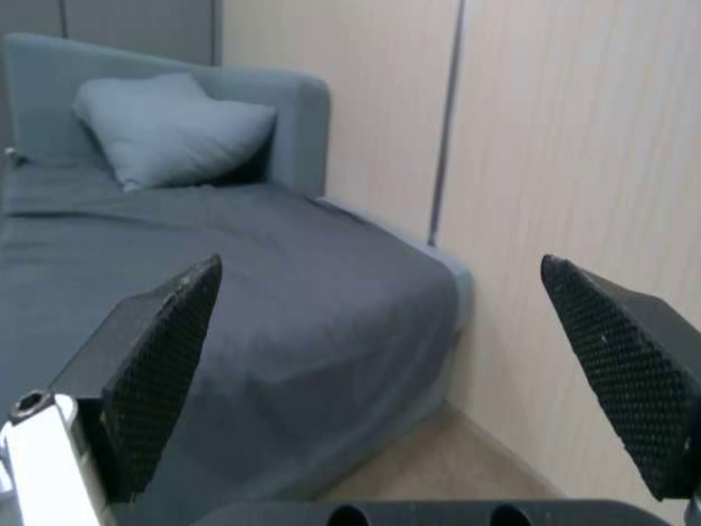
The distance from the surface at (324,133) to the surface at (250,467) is 88.0 cm.
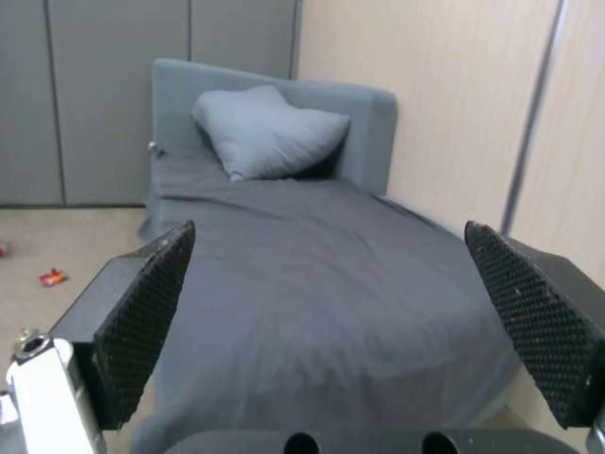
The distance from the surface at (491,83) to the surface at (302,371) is 77.2 cm.
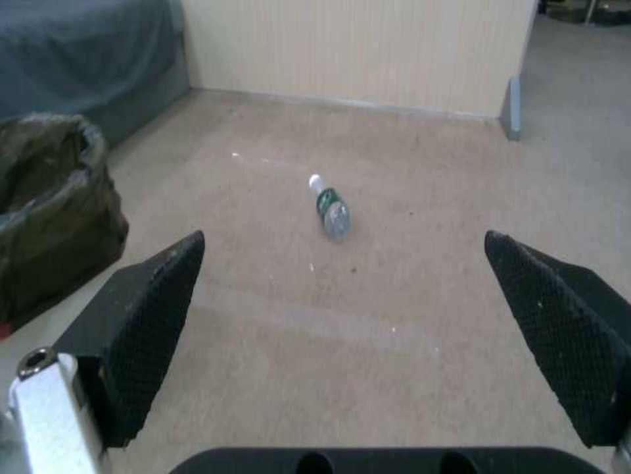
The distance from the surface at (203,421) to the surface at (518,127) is 112.4 cm.
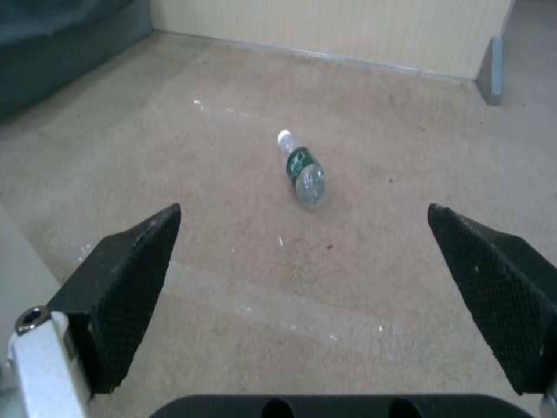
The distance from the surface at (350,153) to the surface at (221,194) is 30.8 cm.
